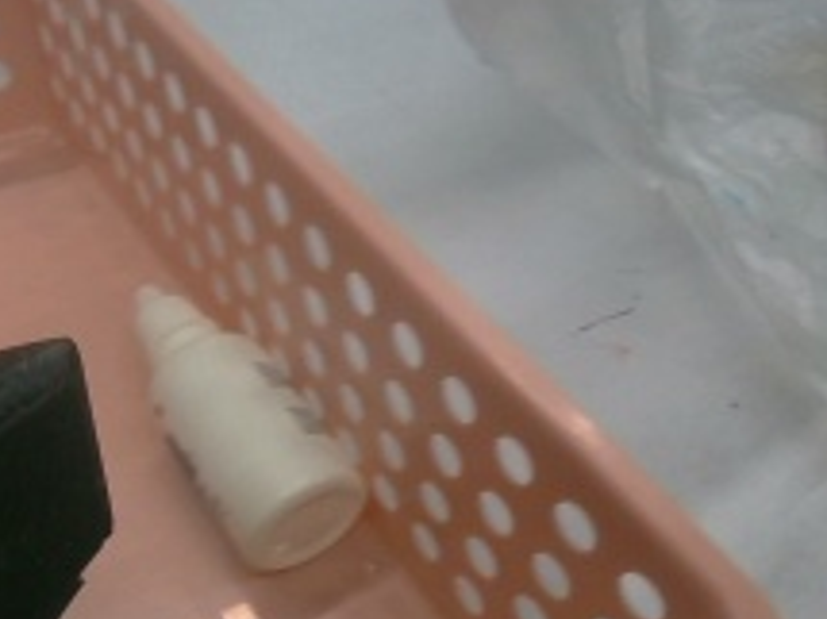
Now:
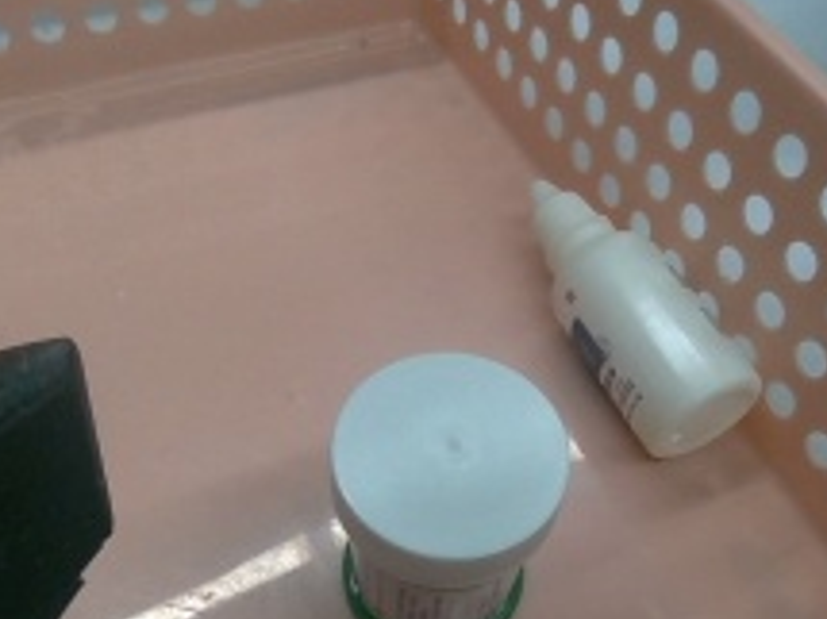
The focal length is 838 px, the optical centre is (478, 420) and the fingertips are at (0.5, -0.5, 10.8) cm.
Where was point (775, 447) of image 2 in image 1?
[396, 541]
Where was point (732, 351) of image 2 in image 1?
[316, 450]
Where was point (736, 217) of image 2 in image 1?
[303, 310]
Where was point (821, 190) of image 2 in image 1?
[346, 279]
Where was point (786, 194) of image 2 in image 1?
[326, 285]
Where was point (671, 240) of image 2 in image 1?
[271, 337]
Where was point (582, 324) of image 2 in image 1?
[173, 439]
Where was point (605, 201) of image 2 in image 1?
[219, 301]
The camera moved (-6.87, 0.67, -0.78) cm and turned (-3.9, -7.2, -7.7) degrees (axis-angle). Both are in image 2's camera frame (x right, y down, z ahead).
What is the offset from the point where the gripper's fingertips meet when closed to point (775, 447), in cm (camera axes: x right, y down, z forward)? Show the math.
In image 1: (396, 541)
Lens distortion: small
Without the rotation = (396, 541) rotated by (3.9, 7.2, 7.7) degrees = (490, 478)
Disparity in x = 490 - 775 = -285 px
Pixels from centre = 490 - 478 = 12 px
Depth = (focal length * move right - pixels from centre * move ahead) / disparity = (838 * (-6.87) - 12 * (-0.78)) / (-285) = (-5757.06 - (-9.36)) / (-285) = -5747.7 / (-285) = 20.2 cm
Right of the camera = (x - centre x) * depth / focal length = (775 - 478) * 20.2 / 838 = 7.2 cm
Down from the camera = (y - centre y) * depth / focal length = (447 - 420) * 20.2 / 838 = 0.7 cm
From the fingertips = (right, down, depth) - fingertips = (7.2, 0.7, 20.2) - (0.5, -0.5, 10.8) = (6.7, 1.2, 9.4) cm
Between the fingers? no
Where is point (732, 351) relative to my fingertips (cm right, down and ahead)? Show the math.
In image 1: (316, 450)
Lens distortion: small
Without the rotation = (316, 450) rotated by (3.9, 7.2, 7.7) degrees = (424, 378)
Disparity in x = 424 - 732 = -308 px
Pixels from centre = 424 - 478 = -54 px
Depth = (focal length * move right - pixels from centre * move ahead) / disparity = (838 * (-6.87) - (-54) * (-0.78)) / (-308) = (-5757.06 - 42.12) / (-308) = -5799.18 / (-308) = 18.8 cm
Right of the camera = (x - centre x) * depth / focal length = (732 - 478) * 18.8 / 838 = 5.7 cm
Down from the camera = (y - centre y) * depth / focal length = (351 - 420) * 18.8 / 838 = -1.5 cm
From the fingertips = (right, down, depth) - fingertips = (5.7, -1.5, 18.8) - (0.5, -0.5, 10.8) = (5.2, -1.0, 8.0) cm
Between the fingers? no
